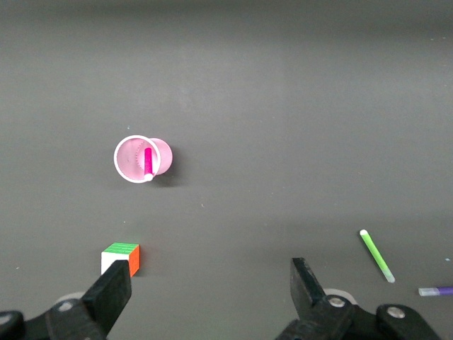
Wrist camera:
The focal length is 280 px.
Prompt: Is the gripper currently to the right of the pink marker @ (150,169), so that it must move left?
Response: Yes.

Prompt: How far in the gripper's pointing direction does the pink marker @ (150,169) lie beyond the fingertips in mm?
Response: 365

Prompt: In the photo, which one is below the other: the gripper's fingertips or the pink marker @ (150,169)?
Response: The gripper's fingertips.

